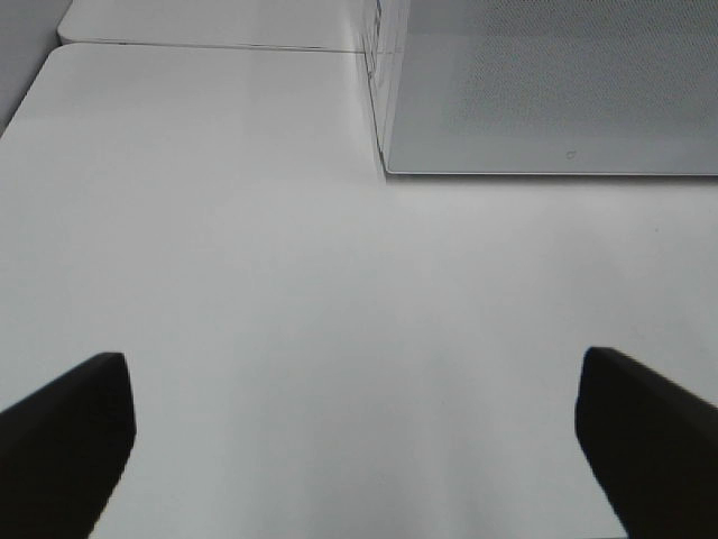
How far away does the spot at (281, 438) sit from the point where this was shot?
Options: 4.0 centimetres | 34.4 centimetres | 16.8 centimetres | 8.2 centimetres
34.4 centimetres
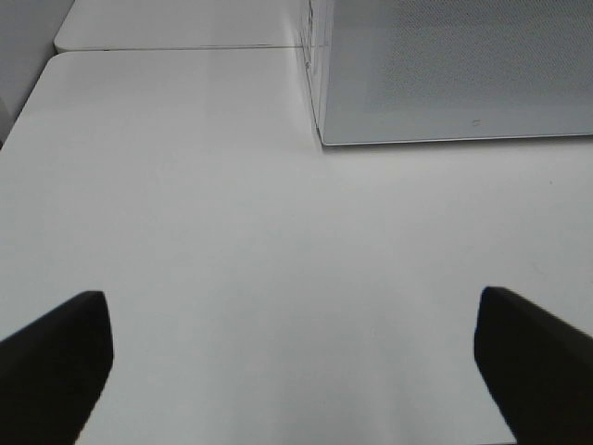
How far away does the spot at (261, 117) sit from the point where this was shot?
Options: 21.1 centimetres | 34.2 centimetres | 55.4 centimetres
55.4 centimetres
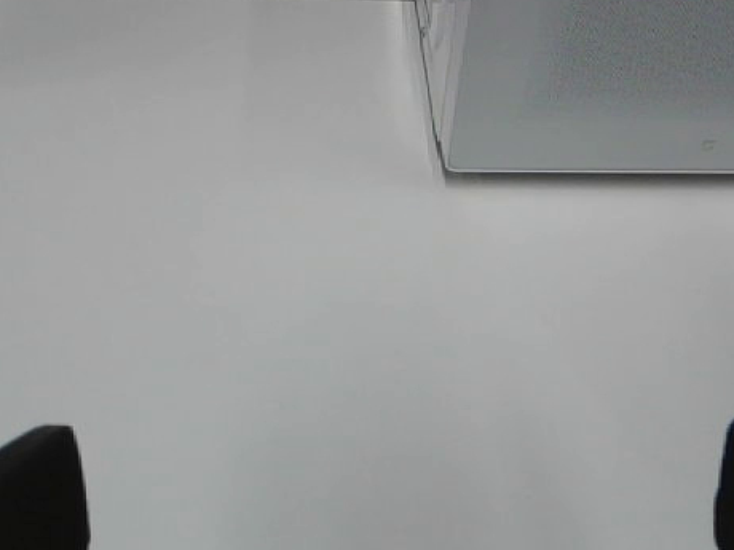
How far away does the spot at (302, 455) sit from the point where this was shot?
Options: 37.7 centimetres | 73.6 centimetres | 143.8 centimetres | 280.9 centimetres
37.7 centimetres
